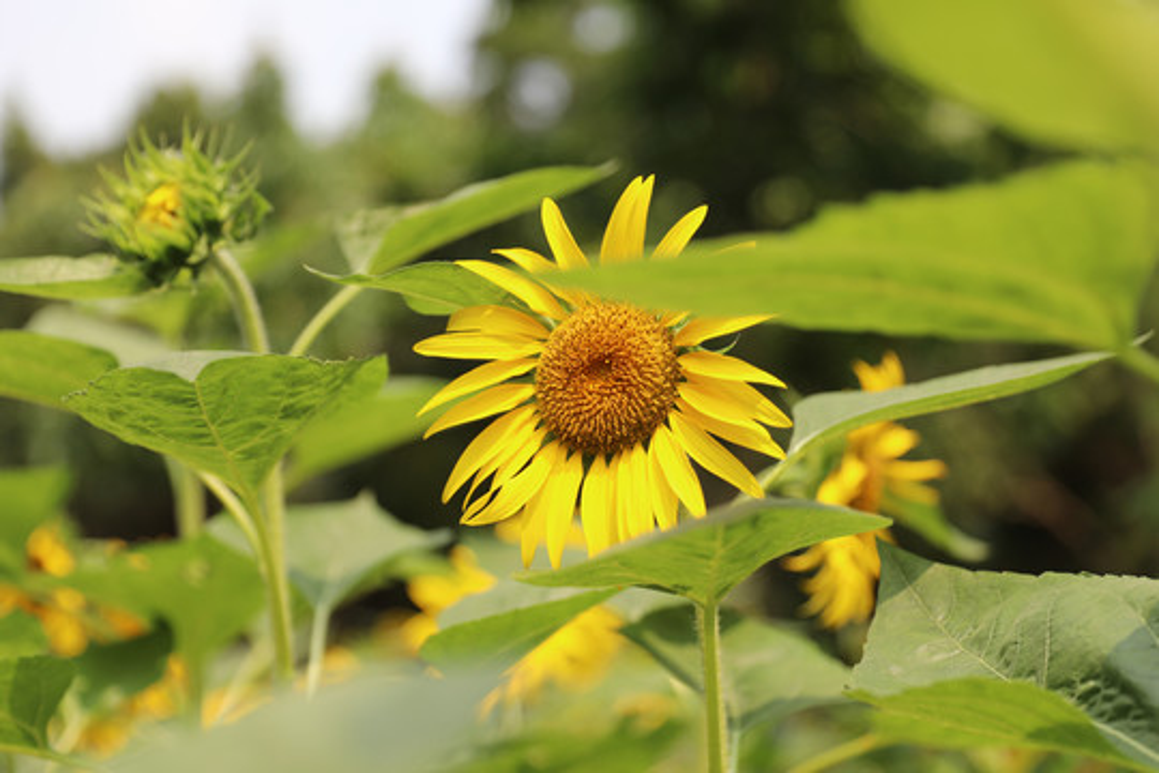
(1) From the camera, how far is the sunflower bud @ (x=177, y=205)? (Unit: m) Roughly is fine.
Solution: 0.62 metres
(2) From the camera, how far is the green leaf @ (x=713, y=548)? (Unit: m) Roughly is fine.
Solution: 0.44 metres
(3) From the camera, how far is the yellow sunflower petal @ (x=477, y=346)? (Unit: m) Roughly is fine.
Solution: 0.53 metres
